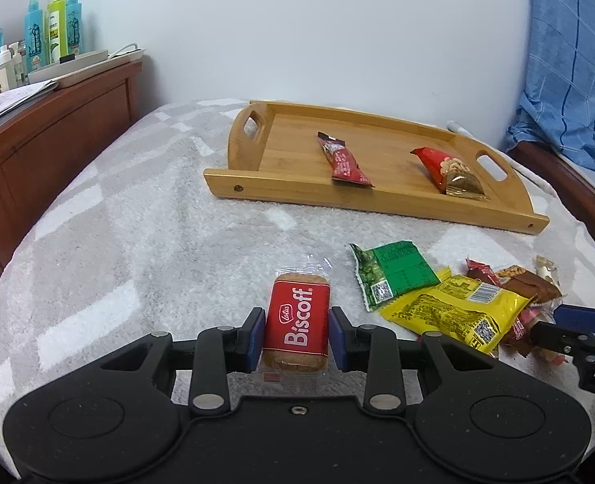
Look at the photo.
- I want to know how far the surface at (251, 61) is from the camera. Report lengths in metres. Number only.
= 0.578
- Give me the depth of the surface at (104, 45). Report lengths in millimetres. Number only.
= 499
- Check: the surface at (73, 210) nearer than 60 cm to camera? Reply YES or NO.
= YES
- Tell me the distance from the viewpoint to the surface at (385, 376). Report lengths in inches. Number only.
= 2.8
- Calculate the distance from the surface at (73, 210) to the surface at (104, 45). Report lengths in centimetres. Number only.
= 55.2
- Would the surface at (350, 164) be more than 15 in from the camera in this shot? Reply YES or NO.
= NO
